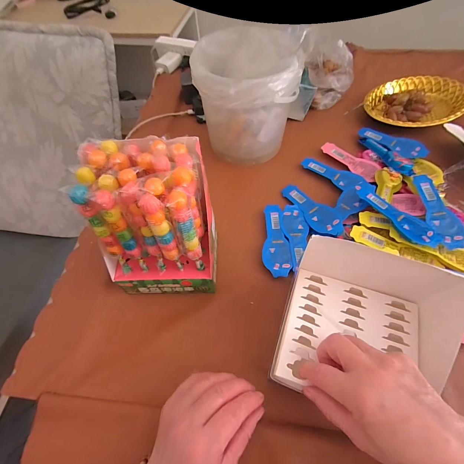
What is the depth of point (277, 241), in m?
0.400
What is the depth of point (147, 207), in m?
0.264
